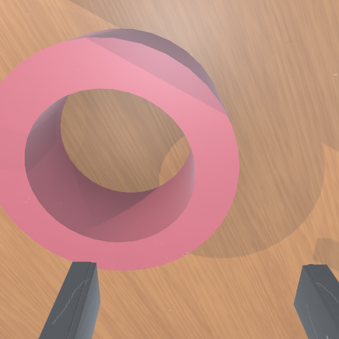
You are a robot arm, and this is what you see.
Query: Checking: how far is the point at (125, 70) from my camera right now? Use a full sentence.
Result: Along the camera's viewing axis, the point at (125, 70) is 124 mm out.
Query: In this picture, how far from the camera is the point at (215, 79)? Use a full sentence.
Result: The point at (215, 79) has a depth from the camera of 172 mm.
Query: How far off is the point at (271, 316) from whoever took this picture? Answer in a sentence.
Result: The camera's distance to the point at (271, 316) comes out to 250 mm.
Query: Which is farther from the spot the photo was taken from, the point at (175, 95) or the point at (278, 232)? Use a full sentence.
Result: From the camera's viewpoint, the farther of the point at (175, 95) and the point at (278, 232) is the point at (278, 232).
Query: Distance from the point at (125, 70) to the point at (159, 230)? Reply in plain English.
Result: Straight-line distance, the point at (159, 230) to the point at (125, 70): 77 mm.
